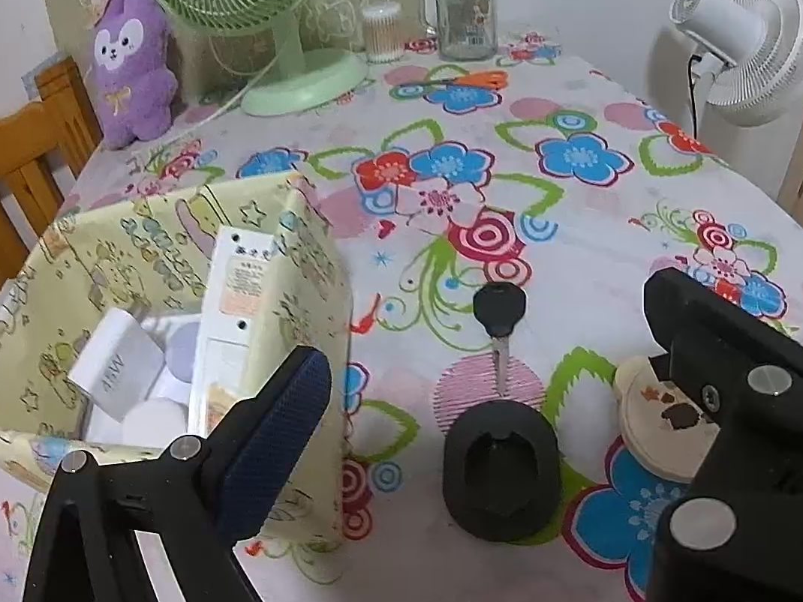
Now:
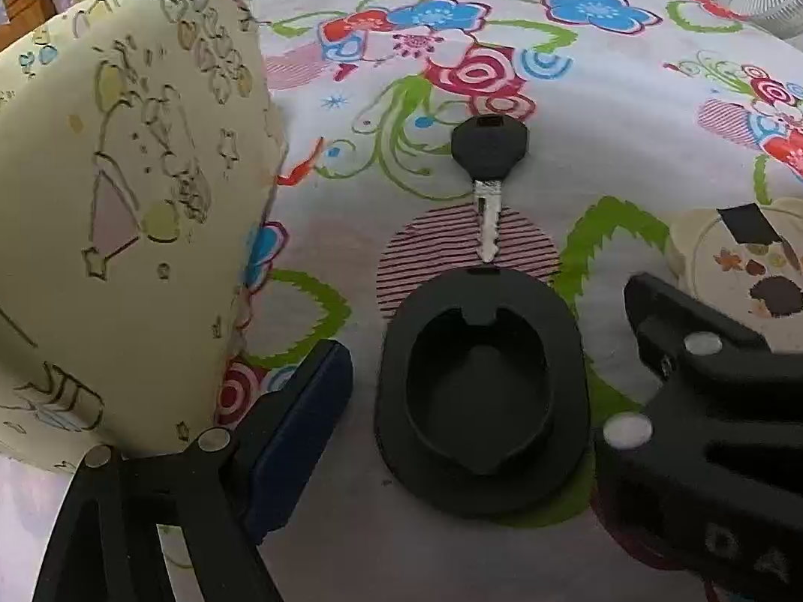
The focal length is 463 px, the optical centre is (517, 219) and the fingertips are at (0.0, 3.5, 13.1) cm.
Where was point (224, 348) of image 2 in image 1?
[341, 452]
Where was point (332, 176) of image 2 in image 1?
[392, 328]
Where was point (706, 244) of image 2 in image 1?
[637, 383]
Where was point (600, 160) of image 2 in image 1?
[575, 315]
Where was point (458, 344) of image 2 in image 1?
[488, 448]
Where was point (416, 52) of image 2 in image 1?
[438, 210]
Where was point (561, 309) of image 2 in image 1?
[546, 426]
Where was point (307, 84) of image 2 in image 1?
[356, 237]
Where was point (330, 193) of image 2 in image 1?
[392, 342]
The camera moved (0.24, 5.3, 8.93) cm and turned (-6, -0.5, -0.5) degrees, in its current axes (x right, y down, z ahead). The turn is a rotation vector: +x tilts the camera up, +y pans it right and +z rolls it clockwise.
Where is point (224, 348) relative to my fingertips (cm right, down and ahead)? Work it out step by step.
Match in image 1: (341, 452)
Lens distortion: too large to triangulate
Depth by eye ≈ 11.1 cm
Right of the camera ≈ -8.5 cm
Down from the camera ≈ 3.8 cm
From the fingertips = (right, down, depth) − fingertips = (-8.5, 3.8, 11.1) − (0.0, 3.5, 13.1) = (-8.5, 0.3, -2.0) cm
If I closed now, would that point be between the fingertips? no
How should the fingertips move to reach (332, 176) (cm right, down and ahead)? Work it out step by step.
Match in image 1: (392, 328)
Lens distortion: too large to triangulate
Depth by eye ≈ 17.4 cm
Right of the camera ≈ -7.4 cm
Down from the camera ≈ -1.7 cm
From the fingertips = (right, down, depth) − fingertips = (-7.4, -1.7, 17.4) − (0.0, 3.5, 13.1) = (-7.4, -5.2, 4.3) cm
If I closed now, would that point be between the fingertips? no
